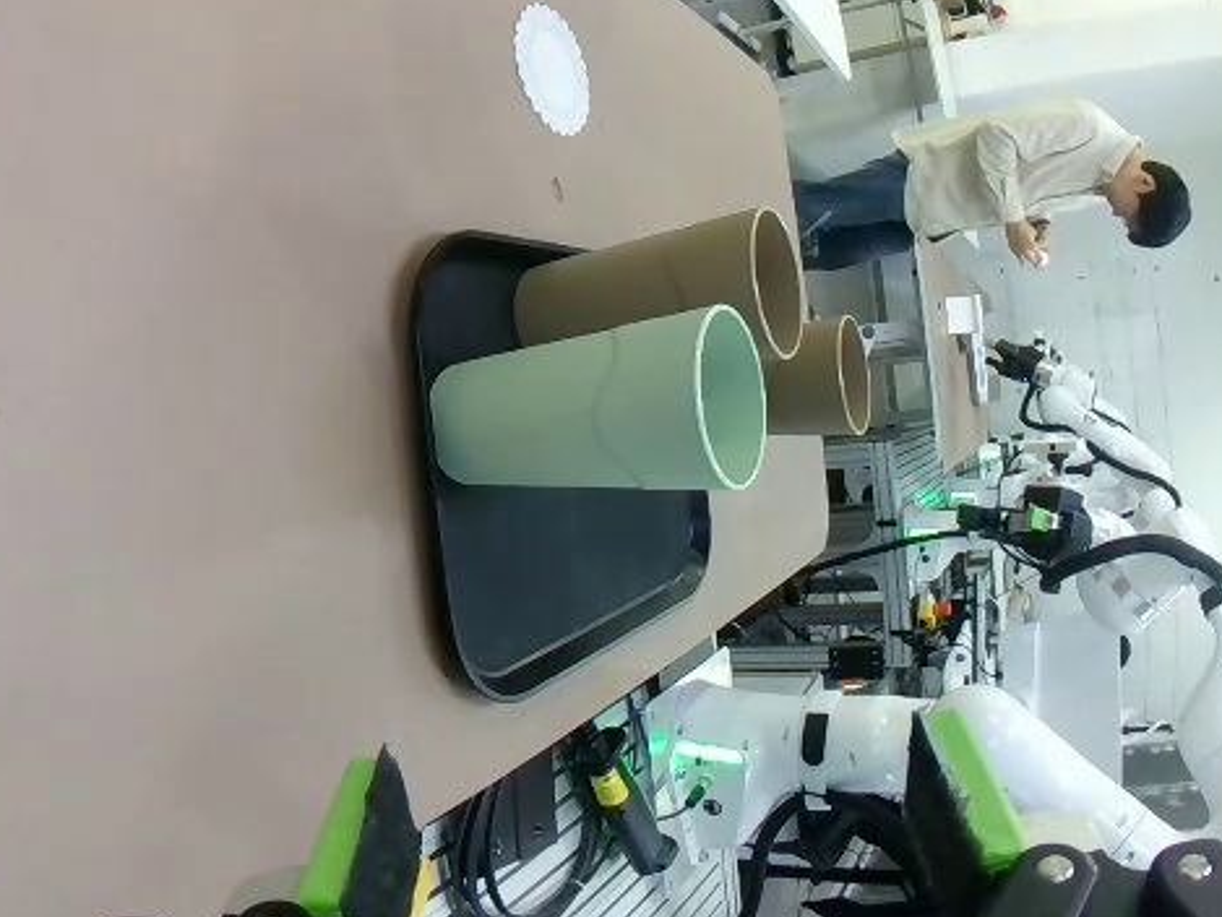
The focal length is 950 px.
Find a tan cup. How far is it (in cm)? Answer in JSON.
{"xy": [733, 261], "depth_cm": 48.6}
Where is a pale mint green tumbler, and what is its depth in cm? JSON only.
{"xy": [652, 405], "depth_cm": 40.8}
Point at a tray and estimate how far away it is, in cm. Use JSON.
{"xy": [548, 574], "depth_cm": 57.2}
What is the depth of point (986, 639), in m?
2.83
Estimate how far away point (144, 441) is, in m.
0.33
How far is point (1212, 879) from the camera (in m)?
0.08
